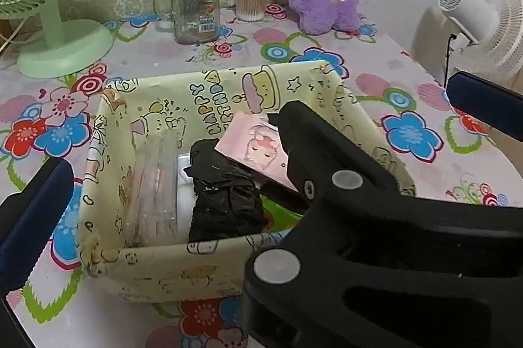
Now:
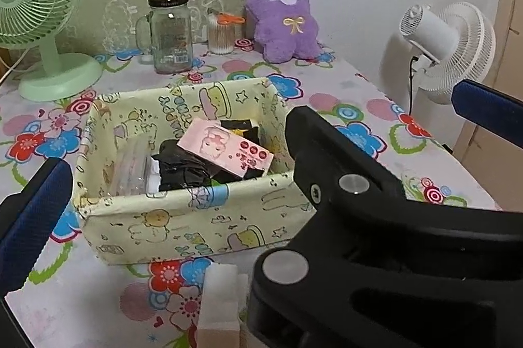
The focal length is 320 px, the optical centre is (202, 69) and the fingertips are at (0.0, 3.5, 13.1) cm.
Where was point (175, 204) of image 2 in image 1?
[229, 258]
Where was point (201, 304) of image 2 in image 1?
out of view
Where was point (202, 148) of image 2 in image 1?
[248, 155]
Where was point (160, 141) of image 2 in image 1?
[191, 140]
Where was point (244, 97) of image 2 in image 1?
[298, 84]
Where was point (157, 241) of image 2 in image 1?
[195, 288]
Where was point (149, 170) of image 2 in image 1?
[178, 180]
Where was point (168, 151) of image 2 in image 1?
[204, 158]
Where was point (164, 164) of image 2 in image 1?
[202, 183]
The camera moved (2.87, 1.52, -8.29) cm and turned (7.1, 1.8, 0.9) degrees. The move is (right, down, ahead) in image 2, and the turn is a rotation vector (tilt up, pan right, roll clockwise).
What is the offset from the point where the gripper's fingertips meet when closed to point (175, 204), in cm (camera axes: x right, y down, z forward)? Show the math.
Match in image 1: (229, 258)
Lens distortion: too large to triangulate
Estimated depth ≈ 20.7 cm
Right of the camera ≈ -1.8 cm
Down from the camera ≈ 9.4 cm
Offset = (right, down, depth) - fingertips = (-1.8, 9.4, 20.7) - (0.0, 3.5, 13.1) = (-1.8, 5.9, 7.6) cm
Between the fingers? no
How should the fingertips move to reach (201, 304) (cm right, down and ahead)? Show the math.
Match in image 1: out of view, so can't triangulate
Estimated depth ≈ 20.3 cm
Right of the camera ≈ -0.1 cm
Down from the camera ≈ 18.7 cm
Offset = (right, down, depth) - fingertips = (-0.1, 18.7, 20.3) - (0.0, 3.5, 13.1) = (-0.1, 15.2, 7.2) cm
Between the fingers? no
